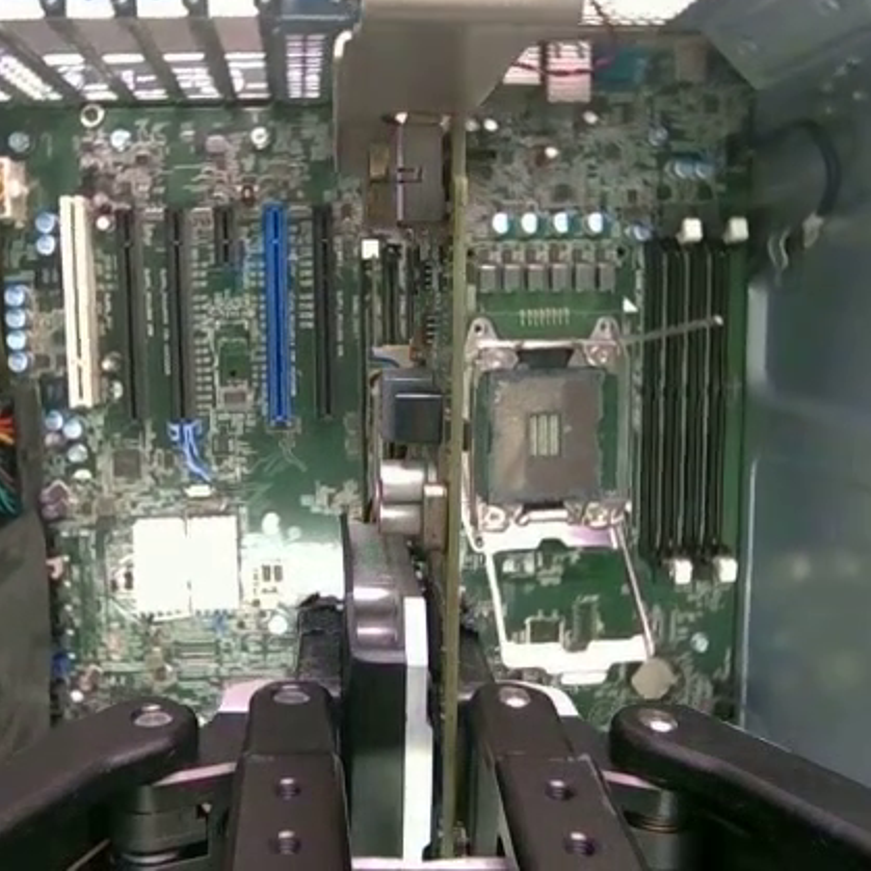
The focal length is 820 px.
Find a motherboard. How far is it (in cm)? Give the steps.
Pixel: (217, 331)
Edge pixels: (44, 440), (739, 372)
Size in the image = √((739 − 44)² + (440 − 372)²) = 698 px
True size ≈ 30.3 cm
Distance = focal length × true size ÷ size in the image = 820 × 30.3 ÷ 698 = 35.6 cm
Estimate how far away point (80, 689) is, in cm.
36.2
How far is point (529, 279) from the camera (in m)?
0.349
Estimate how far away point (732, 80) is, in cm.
34.5
